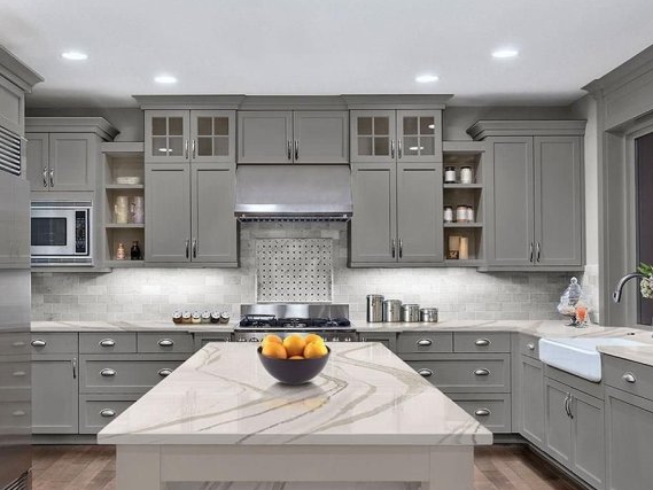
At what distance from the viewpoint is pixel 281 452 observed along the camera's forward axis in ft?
5.69

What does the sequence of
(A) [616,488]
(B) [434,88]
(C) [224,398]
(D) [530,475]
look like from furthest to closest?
(B) [434,88], (D) [530,475], (A) [616,488], (C) [224,398]

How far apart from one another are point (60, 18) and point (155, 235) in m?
2.02

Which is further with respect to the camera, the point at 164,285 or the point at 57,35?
the point at 164,285

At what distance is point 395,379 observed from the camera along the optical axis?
2547 millimetres

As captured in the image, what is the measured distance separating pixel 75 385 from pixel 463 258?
3.26 meters

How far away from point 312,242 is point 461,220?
4.07ft

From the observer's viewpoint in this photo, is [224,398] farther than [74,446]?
No

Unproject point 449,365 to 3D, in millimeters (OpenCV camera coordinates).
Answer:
(928, 919, 5142)

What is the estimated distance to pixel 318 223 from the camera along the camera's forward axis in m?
5.67

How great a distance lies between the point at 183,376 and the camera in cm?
256

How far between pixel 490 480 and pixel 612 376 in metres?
1.13

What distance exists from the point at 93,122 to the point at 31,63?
866mm

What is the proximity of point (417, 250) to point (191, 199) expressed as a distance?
187cm

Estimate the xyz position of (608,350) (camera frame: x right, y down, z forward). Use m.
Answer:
(1.51, 0.57, 3.71)

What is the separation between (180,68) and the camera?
4601mm

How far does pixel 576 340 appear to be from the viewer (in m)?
4.31

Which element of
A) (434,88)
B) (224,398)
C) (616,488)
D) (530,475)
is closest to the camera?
(224,398)

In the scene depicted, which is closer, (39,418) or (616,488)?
(616,488)

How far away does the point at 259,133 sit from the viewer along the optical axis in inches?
213

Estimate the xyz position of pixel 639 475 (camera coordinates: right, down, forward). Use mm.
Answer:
(1529, 1132, 3363)

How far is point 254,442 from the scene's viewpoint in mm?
1688

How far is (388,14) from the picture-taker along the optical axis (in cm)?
375
